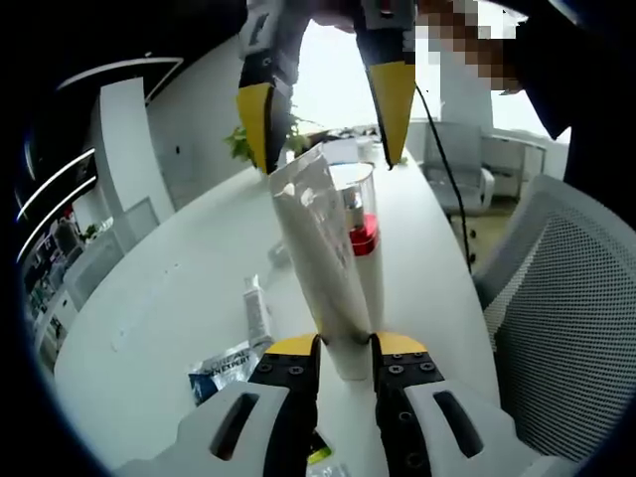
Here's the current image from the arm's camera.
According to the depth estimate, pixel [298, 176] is 2.5 inches from the camera.
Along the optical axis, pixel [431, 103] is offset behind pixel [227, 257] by 46.6 inches.
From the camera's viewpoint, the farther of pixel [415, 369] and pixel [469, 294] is pixel [469, 294].
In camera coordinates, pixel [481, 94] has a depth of 51.3 inches.
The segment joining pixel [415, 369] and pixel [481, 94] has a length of 93.4 inches.
